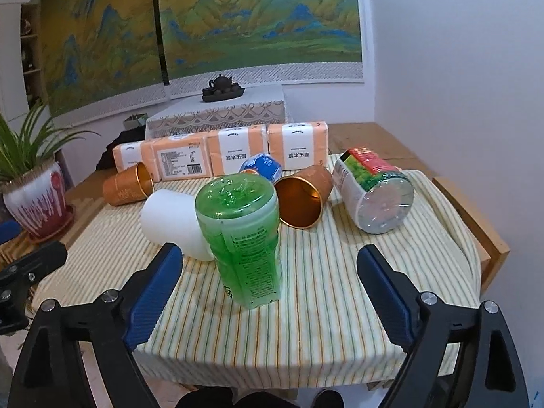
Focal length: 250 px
Could you tell me the width of the green tea bottle at pixel column 237, row 207?
A) 5cm
B) 10cm
A
farther from camera: the green tea bottle at pixel column 237, row 207 or the white cup at pixel column 167, row 216?
A) the white cup
B) the green tea bottle
A
The white cup at pixel column 167, row 216 and the copper cup at pixel column 132, row 185: distance?
A) 10cm
B) 17cm
C) 30cm
B
